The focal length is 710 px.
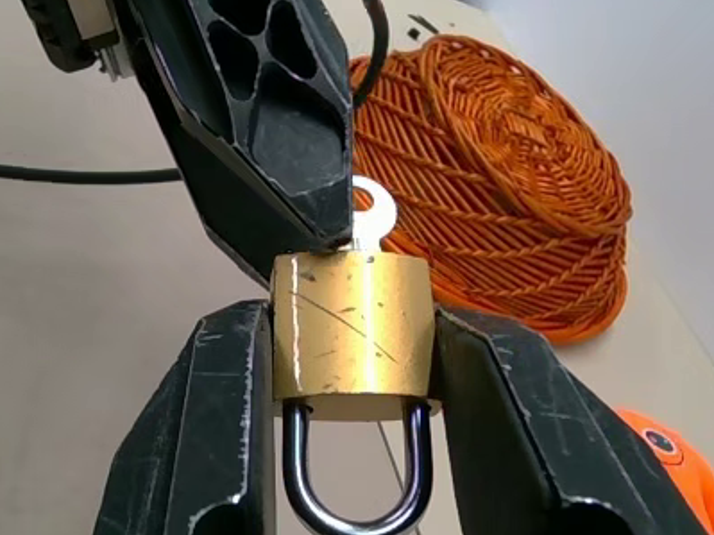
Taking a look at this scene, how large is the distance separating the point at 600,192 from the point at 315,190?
18.80 inches

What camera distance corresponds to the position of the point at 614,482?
6.7cm

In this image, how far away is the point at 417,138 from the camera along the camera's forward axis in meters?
0.47

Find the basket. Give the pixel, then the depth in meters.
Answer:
(507,170), 0.469 meters

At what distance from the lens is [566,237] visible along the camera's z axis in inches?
18.88

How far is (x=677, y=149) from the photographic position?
692 millimetres

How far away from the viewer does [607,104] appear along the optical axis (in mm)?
754

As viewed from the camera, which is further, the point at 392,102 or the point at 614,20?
the point at 614,20

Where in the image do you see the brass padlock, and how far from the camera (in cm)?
(351, 331), 10.1 cm

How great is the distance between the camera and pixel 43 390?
26.6cm

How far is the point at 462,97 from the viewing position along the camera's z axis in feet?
1.65

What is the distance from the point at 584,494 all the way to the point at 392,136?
42.0cm

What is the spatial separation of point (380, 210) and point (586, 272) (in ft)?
1.35

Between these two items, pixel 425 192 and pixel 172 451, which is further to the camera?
pixel 425 192

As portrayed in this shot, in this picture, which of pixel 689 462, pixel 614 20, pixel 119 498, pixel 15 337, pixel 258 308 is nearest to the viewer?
pixel 119 498

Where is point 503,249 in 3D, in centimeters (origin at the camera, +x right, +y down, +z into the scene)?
(9.3, -1.1, 45.8)

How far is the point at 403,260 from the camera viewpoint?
0.11 metres

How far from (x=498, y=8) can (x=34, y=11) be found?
835 mm

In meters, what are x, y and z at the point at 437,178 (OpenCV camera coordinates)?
(0.051, -0.057, 0.458)
